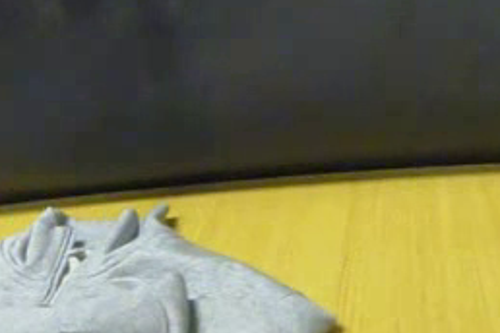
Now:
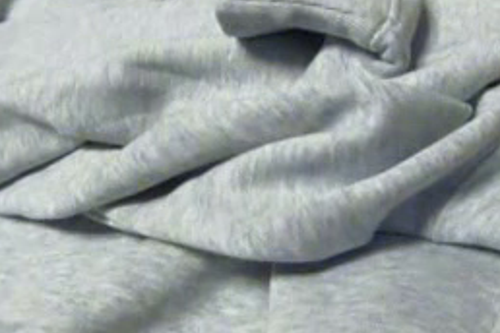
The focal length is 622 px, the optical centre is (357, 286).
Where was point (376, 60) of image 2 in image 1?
out of view
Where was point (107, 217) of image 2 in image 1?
out of view
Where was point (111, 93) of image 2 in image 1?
out of view
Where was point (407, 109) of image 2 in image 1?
out of view
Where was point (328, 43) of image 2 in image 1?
out of view
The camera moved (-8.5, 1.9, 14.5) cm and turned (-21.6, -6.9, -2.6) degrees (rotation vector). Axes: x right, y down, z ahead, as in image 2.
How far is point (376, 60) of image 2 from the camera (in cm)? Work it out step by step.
Same point in image 1: out of view, so can't triangulate
Depth by eye ≈ 20.1 cm
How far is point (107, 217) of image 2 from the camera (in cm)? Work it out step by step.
Same point in image 1: out of view, so can't triangulate
Depth by eye ≈ 22.3 cm
